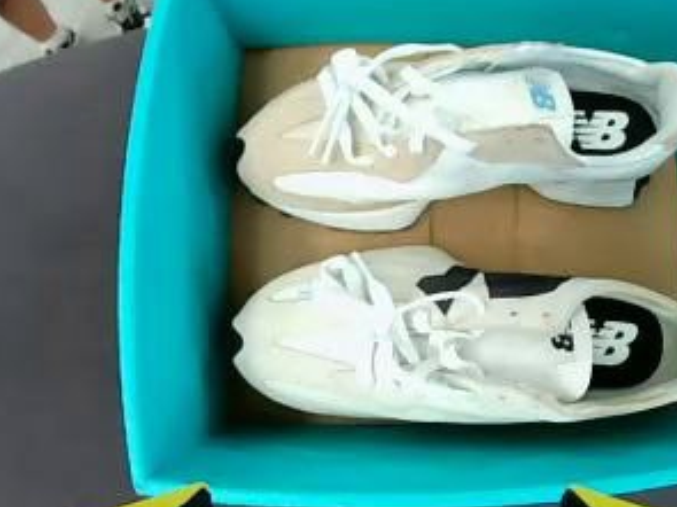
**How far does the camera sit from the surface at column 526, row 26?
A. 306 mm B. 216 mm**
A

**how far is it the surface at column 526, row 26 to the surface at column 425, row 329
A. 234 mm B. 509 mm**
A

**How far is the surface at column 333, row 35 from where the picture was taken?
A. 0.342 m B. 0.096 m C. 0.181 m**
A

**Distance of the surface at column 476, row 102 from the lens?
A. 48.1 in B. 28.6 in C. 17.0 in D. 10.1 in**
D

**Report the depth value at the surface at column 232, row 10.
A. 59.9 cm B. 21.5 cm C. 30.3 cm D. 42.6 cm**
C

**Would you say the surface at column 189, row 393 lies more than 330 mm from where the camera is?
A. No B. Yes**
A

